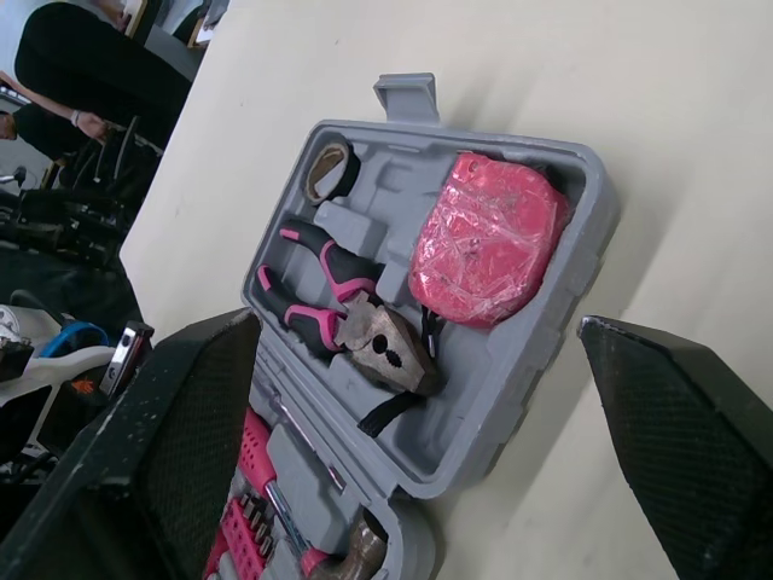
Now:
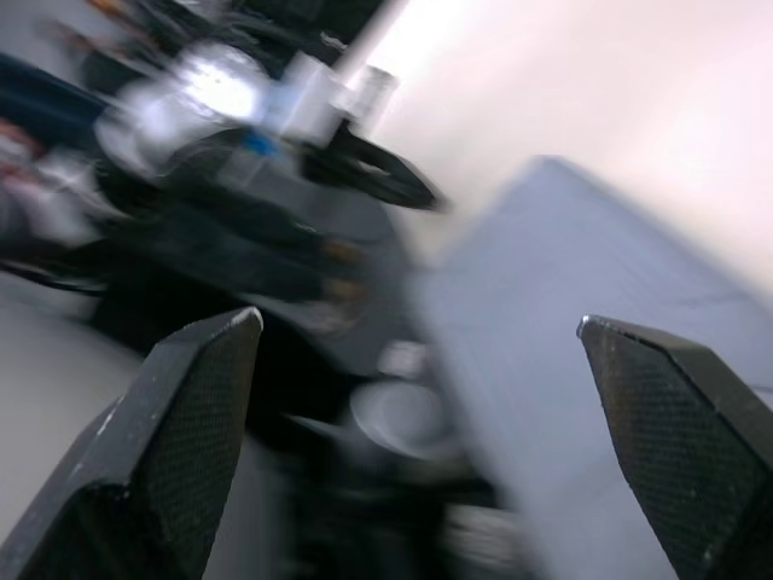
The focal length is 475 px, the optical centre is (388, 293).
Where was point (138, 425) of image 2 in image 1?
on the gripper
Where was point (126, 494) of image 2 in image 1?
on the gripper
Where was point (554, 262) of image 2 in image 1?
hidden
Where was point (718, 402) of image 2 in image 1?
on the gripper
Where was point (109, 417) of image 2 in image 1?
on the gripper
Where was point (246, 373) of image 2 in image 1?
on the gripper
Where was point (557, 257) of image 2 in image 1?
hidden
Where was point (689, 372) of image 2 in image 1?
on the gripper
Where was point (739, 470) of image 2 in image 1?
on the gripper
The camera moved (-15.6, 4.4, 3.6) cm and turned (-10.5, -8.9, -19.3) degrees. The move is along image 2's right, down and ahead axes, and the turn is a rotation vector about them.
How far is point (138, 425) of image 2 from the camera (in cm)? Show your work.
Same point in image 1: it moves with the camera, so can't triangulate
Depth: about 5.8 cm
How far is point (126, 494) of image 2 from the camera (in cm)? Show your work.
Same point in image 1: it moves with the camera, so can't triangulate
Depth: about 5.4 cm
